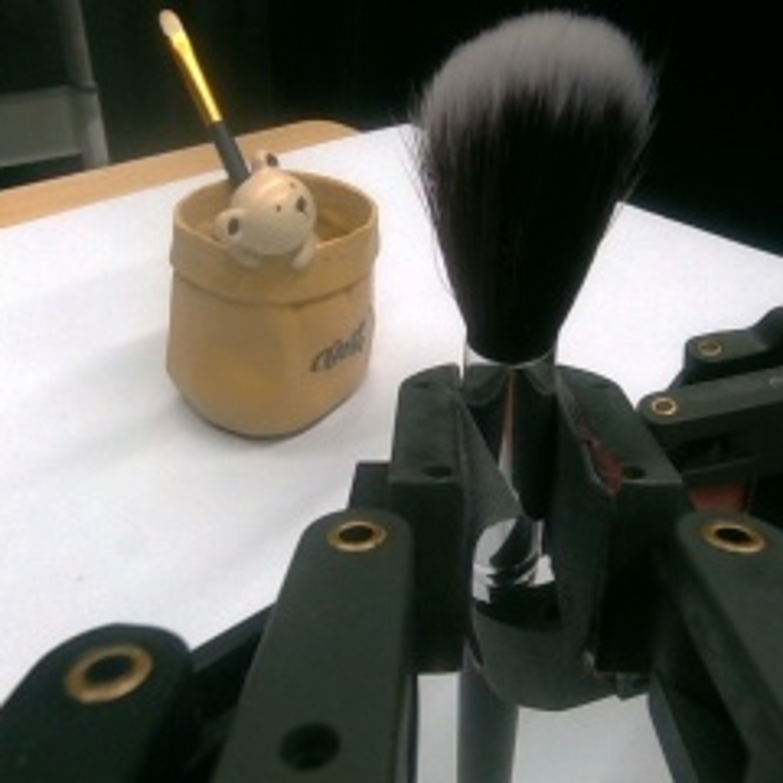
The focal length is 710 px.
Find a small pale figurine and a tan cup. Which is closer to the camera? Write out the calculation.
Small pale figurine: pixel (262, 226), depth ≈ 21.7 cm
Tan cup: pixel (272, 324), depth ≈ 24.7 cm
Comparison: 21.7 < 24.7
Closer: small pale figurine
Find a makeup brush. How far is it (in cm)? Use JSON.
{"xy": [230, 145], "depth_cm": 27.1}
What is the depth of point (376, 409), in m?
0.300
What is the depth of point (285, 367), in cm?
25.6
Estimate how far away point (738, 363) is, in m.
0.157
